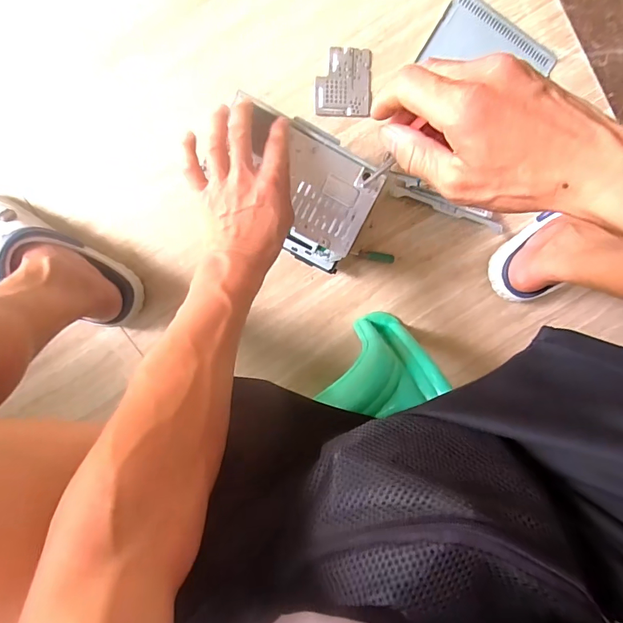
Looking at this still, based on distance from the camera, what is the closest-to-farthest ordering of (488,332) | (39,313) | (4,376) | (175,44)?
1. (4,376)
2. (39,313)
3. (175,44)
4. (488,332)

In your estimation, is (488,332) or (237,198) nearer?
(237,198)

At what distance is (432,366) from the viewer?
50.5 cm

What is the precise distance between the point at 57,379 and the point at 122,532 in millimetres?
520

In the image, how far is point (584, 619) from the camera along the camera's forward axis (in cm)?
23.6

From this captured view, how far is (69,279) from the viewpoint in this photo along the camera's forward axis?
1.665ft

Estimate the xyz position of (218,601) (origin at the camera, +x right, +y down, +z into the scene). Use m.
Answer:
(-0.070, 0.218, 0.326)

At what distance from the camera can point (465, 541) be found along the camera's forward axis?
23.4 cm

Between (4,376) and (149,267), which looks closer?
(4,376)

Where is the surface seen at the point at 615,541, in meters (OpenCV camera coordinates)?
(0.202, 0.153, 0.288)

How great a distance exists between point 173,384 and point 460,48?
1.928 feet

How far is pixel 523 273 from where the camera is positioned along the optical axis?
1.957ft

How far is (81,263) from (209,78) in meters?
0.303

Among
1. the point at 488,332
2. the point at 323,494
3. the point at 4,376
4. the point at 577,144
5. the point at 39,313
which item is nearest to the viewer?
the point at 577,144

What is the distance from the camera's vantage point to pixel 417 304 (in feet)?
2.185

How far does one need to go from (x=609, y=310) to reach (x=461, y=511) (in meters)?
0.585

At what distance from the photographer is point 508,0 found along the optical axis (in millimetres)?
601

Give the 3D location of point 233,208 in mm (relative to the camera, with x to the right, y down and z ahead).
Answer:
(-69, -92, 386)

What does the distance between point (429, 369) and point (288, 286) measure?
9.86 inches

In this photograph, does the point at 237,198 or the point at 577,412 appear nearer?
the point at 577,412

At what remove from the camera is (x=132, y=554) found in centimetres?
21.0

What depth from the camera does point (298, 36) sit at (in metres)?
0.588

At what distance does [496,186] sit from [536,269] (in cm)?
38.1
